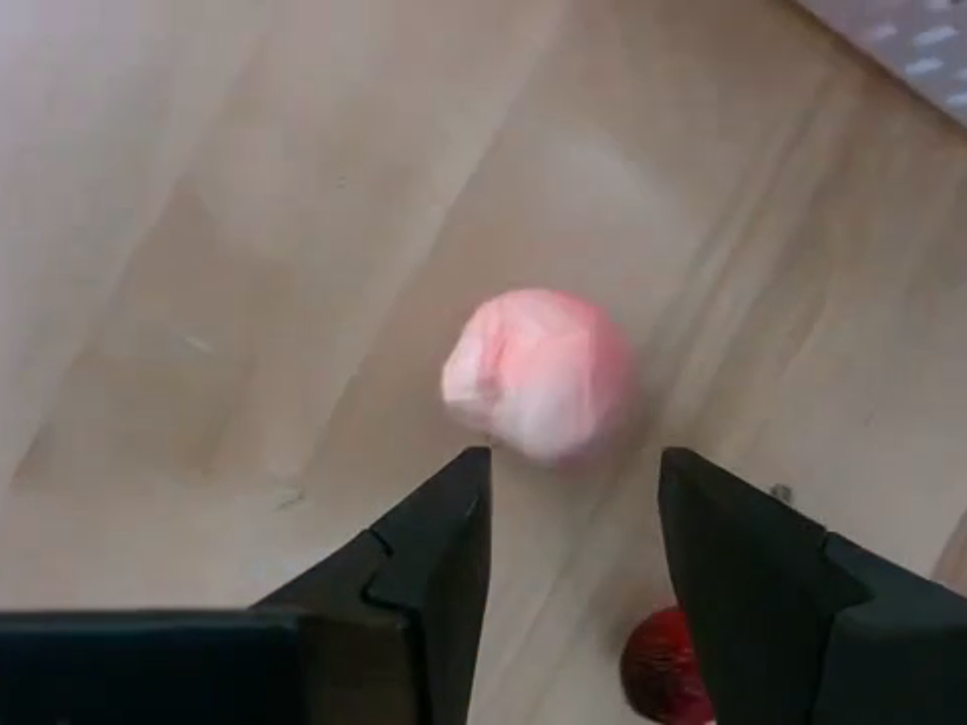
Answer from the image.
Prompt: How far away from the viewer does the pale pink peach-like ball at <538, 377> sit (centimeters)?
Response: 12.3 cm from the camera.

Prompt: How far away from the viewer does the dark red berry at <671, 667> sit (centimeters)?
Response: 12.5 cm from the camera.

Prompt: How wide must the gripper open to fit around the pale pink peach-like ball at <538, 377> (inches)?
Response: Just about 1.4 in.

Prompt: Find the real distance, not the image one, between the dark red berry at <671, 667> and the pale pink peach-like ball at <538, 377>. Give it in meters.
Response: It's about 0.062 m.

